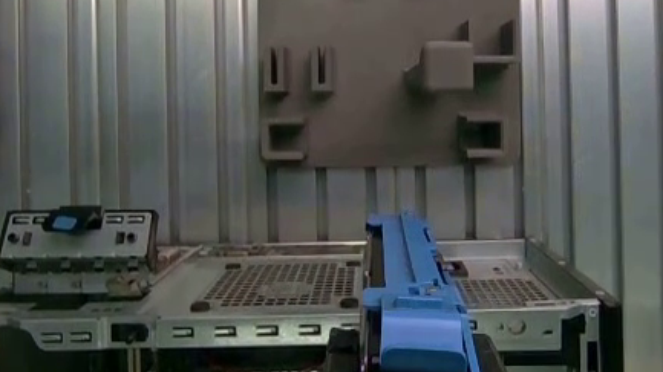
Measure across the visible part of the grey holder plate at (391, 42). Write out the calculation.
Real span ≈ 20.0 cm
Edge pixels: (259, 30), (518, 30)
Span in pixels = 518 - 259 = 259 px
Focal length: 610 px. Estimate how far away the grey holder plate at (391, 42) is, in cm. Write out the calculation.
Depth = focal length * real span / span in pixels = 610 * 20.0 / 259 = 47.1 cm
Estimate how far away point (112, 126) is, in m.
0.485
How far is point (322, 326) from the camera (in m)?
0.316
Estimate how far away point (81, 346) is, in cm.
31.2
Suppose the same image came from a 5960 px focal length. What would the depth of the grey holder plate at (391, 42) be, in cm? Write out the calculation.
Depth = focal length * real span / span in pixels = 5960 * 20.0 / 259 = 460.2 cm
